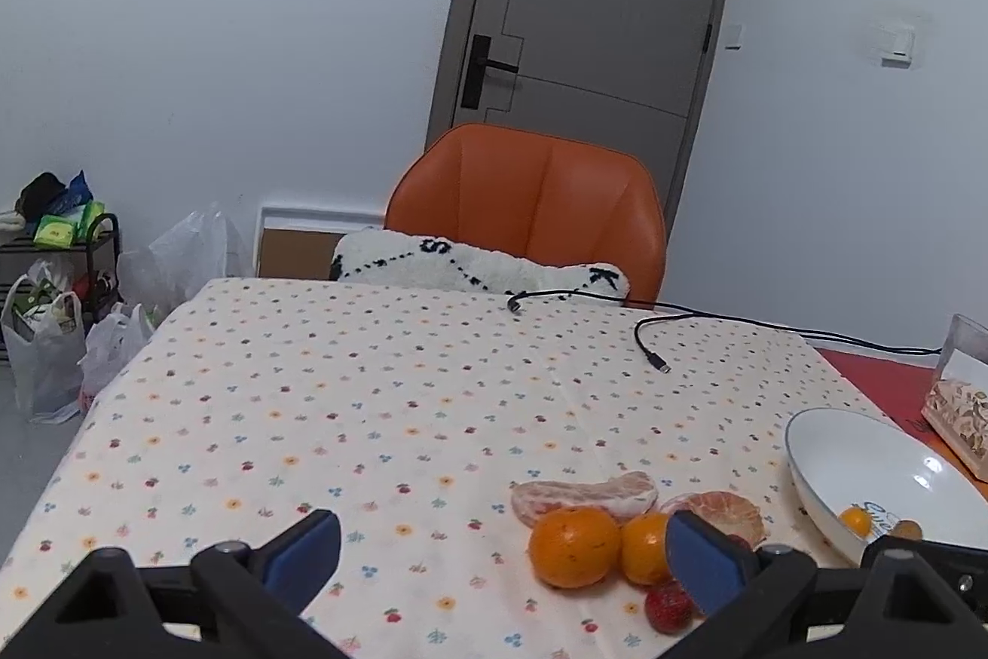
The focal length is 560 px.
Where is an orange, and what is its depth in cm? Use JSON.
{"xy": [572, 541], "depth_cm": 24.3}
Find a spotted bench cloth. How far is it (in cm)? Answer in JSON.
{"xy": [396, 409], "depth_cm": 36.7}
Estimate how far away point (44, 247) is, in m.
1.211
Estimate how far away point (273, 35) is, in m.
1.312
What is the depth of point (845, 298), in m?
1.108
